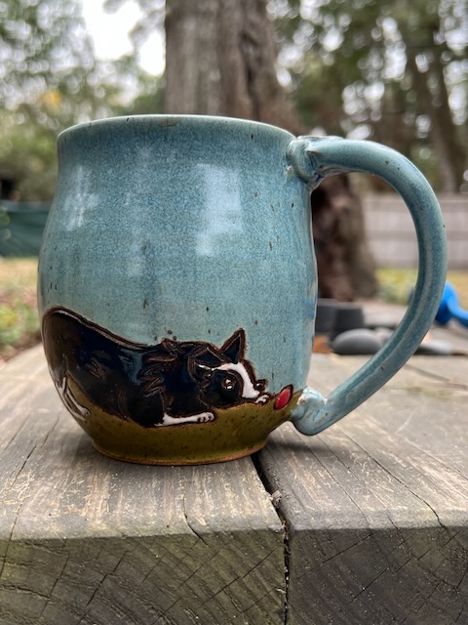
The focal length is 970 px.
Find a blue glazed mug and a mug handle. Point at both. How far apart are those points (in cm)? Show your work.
Blue glazed mug: pixel (205, 282), depth ≈ 28.3 cm
Mug handle: pixel (428, 277), depth ≈ 29.4 cm
Difference in the image plane ≈ 6.8 cm
Depth difference = 29.4 - 28.3 = 1.1 cm
Distance = √(difference in the image plane² + depth difference²) = √(6.8² + 1.1²) = 6.9 cm
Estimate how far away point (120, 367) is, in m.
0.28
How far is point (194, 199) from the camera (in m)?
0.29
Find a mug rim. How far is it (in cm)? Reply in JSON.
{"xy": [173, 121], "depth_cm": 28.7}
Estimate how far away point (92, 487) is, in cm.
27.9
